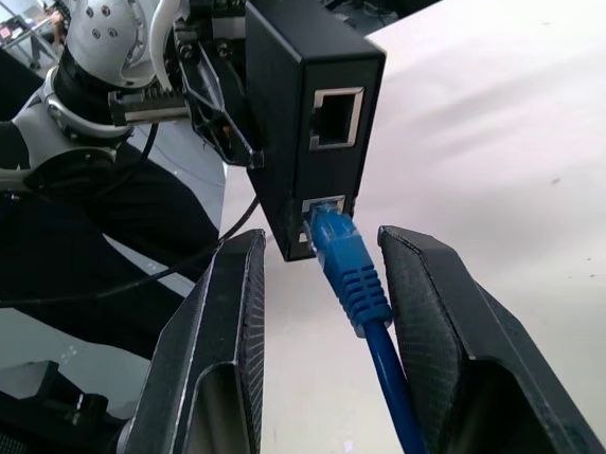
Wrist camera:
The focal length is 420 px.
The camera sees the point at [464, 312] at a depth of 2.6 in.
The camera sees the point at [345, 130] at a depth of 4.0 in.
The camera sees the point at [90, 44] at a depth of 8.6 in.
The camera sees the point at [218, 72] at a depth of 5.2 in.
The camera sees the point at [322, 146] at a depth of 4.1 in.
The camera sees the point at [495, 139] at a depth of 11.7 in.
